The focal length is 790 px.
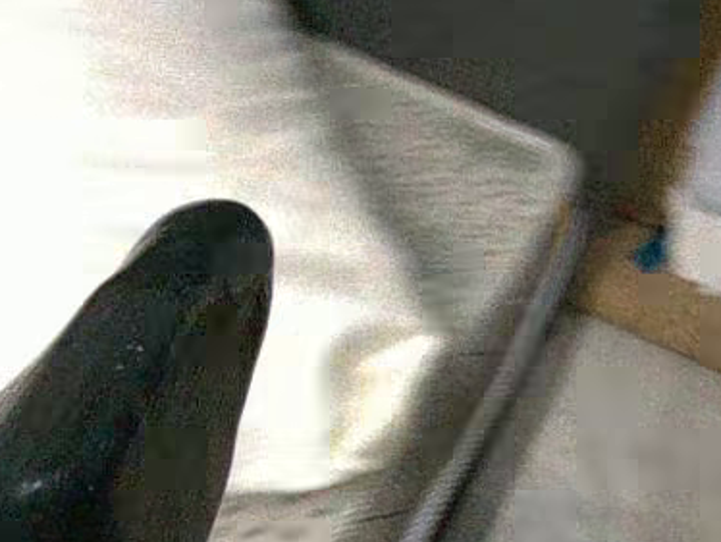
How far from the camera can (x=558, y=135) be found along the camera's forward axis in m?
0.729

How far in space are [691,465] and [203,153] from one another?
31.13 inches

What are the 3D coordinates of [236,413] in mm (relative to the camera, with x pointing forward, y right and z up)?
(97, -14, -17)

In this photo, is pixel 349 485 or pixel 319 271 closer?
pixel 319 271

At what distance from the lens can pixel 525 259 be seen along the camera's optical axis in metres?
0.614

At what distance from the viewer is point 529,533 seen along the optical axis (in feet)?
2.907

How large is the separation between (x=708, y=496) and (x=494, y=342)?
0.537 metres

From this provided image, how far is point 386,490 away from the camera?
1.550 ft

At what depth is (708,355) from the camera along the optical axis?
1.043 meters

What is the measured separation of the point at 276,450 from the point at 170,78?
21.2 cm

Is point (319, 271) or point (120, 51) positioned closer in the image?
point (319, 271)

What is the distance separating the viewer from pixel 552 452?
3.128 feet

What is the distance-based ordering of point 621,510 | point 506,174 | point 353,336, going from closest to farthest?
point 353,336, point 506,174, point 621,510

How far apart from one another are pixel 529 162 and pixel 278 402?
401 mm

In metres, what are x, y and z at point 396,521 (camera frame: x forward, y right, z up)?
(0.480, 0.022, -0.148)

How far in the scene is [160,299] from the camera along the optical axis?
0.251 ft

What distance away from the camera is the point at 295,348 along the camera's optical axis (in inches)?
14.96

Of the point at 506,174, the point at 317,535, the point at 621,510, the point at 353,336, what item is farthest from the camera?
the point at 621,510

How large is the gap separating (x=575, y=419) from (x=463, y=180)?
45.3 centimetres

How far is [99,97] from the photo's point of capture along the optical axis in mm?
434

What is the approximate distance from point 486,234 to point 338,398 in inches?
11.29

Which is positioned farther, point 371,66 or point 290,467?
point 371,66

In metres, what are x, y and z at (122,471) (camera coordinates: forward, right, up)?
(0.065, -0.018, -0.016)
